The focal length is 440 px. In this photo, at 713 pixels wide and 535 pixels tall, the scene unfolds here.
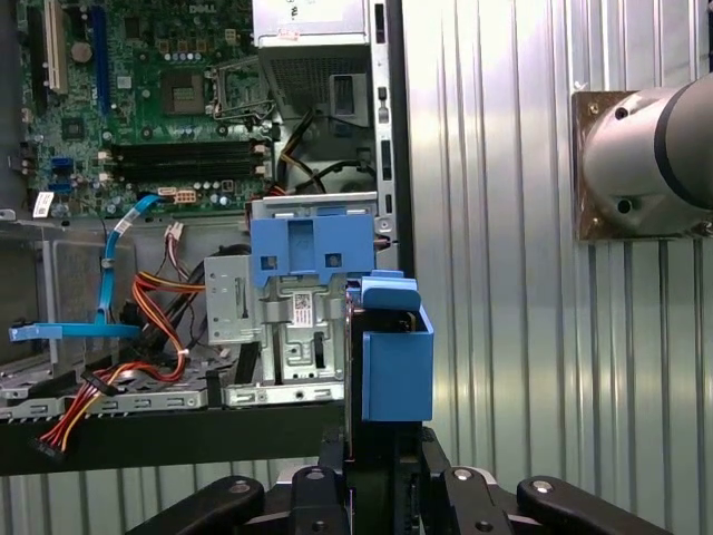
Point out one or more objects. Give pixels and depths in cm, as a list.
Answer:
- drive cage (295, 336): 30.3 cm
- disk (396, 361): 12.4 cm

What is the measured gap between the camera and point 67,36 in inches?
16.67

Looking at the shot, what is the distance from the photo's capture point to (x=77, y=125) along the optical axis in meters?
0.428

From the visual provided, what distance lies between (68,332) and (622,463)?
55.1 centimetres

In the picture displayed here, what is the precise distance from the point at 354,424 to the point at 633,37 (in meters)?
0.550

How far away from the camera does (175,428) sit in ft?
0.952

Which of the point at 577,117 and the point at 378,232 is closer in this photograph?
the point at 378,232

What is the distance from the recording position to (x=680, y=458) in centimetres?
49.0

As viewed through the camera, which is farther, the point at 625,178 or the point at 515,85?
the point at 515,85

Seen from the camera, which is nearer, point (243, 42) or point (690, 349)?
point (243, 42)

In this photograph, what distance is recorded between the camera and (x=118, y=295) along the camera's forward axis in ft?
1.339

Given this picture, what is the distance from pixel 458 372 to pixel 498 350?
0.050m

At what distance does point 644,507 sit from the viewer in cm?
48.9

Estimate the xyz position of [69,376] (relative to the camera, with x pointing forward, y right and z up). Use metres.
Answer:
(0.329, -0.217, -0.077)

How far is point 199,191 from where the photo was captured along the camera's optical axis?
0.437 m

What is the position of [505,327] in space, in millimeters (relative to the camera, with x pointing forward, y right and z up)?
(477, 161, -58)

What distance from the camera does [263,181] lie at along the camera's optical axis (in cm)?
43.9

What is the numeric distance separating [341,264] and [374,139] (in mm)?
87
